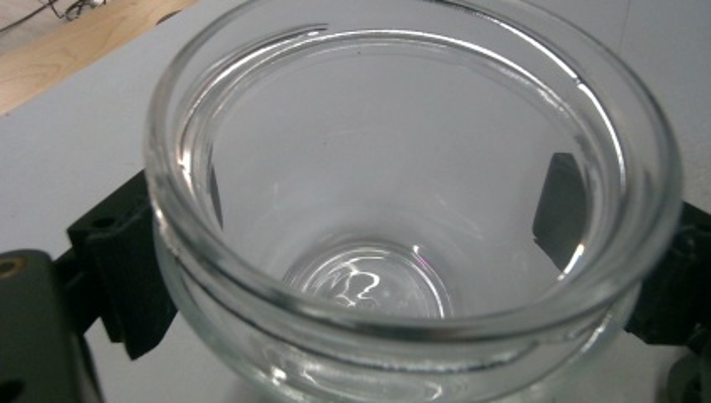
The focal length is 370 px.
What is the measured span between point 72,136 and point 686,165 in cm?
32.7

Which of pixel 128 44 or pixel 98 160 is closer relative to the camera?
pixel 98 160

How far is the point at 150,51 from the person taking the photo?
240 mm

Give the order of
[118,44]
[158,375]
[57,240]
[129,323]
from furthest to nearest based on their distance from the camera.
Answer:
[118,44], [57,240], [158,375], [129,323]

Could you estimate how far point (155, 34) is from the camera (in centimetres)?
25.2

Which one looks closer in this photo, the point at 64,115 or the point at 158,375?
the point at 158,375

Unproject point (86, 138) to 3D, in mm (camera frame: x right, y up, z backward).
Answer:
(-144, 34, -193)

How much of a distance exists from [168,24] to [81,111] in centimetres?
9.7

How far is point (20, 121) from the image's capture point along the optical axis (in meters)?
0.20

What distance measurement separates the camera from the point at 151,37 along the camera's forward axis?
0.818 ft

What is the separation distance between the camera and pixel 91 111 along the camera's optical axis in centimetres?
20.5

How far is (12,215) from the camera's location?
6.48 inches

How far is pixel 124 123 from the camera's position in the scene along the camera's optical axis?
20.0 cm

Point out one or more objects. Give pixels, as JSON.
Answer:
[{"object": "clear round glass jar", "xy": [403, 210]}]

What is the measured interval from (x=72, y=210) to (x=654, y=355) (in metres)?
0.25

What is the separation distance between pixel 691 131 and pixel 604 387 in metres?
0.17

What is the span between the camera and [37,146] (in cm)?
18.9

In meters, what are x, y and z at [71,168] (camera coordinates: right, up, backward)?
(-0.143, 0.017, -0.181)
